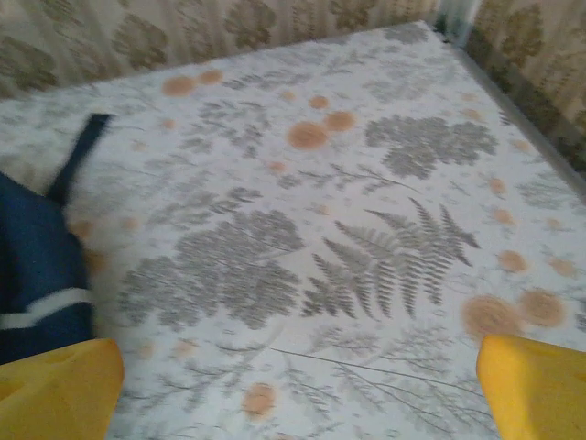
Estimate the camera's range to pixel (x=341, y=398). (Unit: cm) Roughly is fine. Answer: Around 24 cm.
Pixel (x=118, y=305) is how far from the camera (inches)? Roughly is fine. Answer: 11 in from the camera.
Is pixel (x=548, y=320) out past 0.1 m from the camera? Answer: yep
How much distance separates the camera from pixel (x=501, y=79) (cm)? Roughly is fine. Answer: Estimated at 47 cm.
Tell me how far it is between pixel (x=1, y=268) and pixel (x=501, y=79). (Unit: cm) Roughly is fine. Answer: Just about 56 cm.
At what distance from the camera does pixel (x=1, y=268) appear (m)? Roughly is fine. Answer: Maybe 0.23 m.
